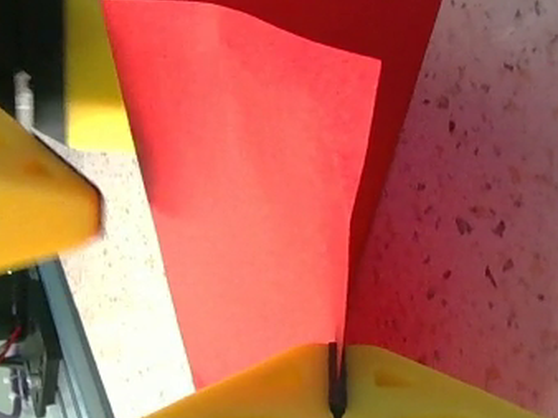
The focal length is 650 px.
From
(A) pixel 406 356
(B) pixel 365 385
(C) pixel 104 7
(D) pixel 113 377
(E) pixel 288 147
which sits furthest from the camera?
(D) pixel 113 377

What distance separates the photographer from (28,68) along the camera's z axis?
0.683 feet

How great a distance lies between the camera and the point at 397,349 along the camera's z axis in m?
0.156

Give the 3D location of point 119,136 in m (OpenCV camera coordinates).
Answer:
(-0.049, -0.023, 0.202)

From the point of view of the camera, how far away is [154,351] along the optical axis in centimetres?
30.4

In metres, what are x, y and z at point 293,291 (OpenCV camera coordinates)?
(0.003, 0.015, 0.123)

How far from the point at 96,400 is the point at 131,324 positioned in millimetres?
88

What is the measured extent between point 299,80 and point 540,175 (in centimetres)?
4.9

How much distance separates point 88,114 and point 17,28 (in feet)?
0.115

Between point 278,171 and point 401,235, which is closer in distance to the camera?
point 278,171

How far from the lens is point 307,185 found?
0.365 feet

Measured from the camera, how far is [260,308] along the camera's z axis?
0.133 meters

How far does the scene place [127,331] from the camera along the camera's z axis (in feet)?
1.106

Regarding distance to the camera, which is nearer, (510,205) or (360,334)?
(510,205)

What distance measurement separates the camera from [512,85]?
12.0cm

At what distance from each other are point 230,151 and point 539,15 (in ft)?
0.205

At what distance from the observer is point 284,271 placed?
0.403ft

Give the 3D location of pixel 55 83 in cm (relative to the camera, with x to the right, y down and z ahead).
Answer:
(-6.9, -3.9, 20.4)

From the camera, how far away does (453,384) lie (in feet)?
0.256

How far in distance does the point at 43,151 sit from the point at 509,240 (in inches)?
3.93

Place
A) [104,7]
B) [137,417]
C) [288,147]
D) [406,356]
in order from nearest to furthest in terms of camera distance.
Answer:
[288,147] < [104,7] < [406,356] < [137,417]

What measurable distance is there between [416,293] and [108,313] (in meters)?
0.253
